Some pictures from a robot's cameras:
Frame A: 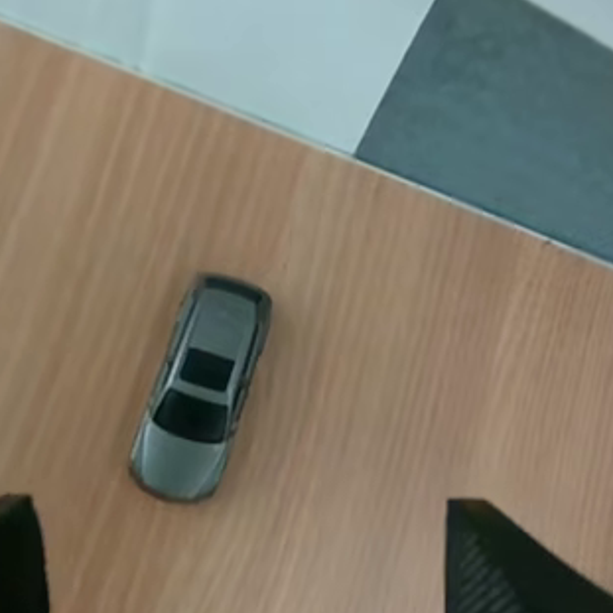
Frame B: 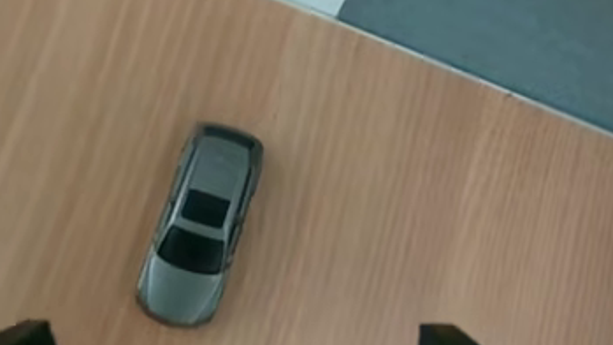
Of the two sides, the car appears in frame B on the left.
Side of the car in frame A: left.
